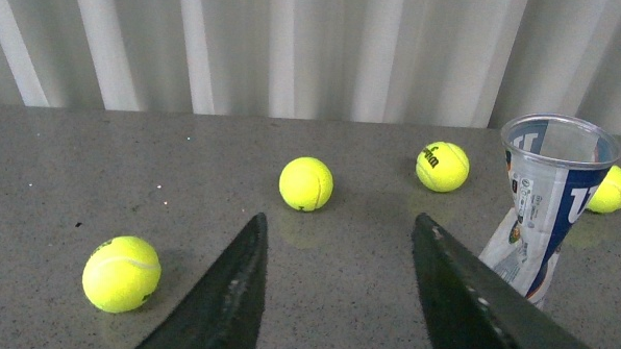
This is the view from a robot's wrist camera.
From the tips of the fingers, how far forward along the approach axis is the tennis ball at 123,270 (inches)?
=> 7.3 in
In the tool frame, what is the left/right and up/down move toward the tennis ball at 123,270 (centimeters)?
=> left 16.2 cm / down 21.1 cm
